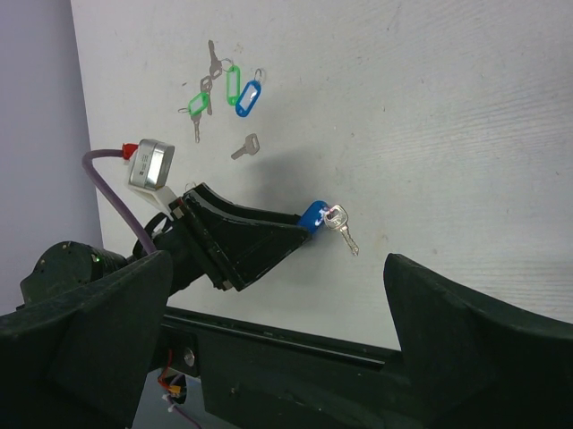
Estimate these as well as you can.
Estimate the distance from the camera to the lighter blue tag at column 247, row 96. I need it in meters. Just the number.
Answer: 0.425
Estimate the distance from the camera to the spot at column 280, row 389. I need it in meters. Just the number.
Answer: 0.430
Estimate the distance from the camera to the loose key at column 243, row 147. I need it in meters. Just the number.
Answer: 0.438
Estimate the distance from the camera to the spot at column 394, row 66. I need it in meters. Just the number.
Answer: 0.300
Estimate the distance from the camera to the spot at column 312, row 101. I need it in meters. Just the number.
Answer: 0.361
Estimate the distance from the camera to the spot at column 433, row 264. I need it in meters. Just the number.
Answer: 0.293
Does the spot at column 502, row 146 appear deeper in the image than the spot at column 24, row 362? Answer yes or no.
Answer: Yes
What depth does the camera see the spot at column 523, row 31 at? I need it in meters. Just the number.
Answer: 0.238
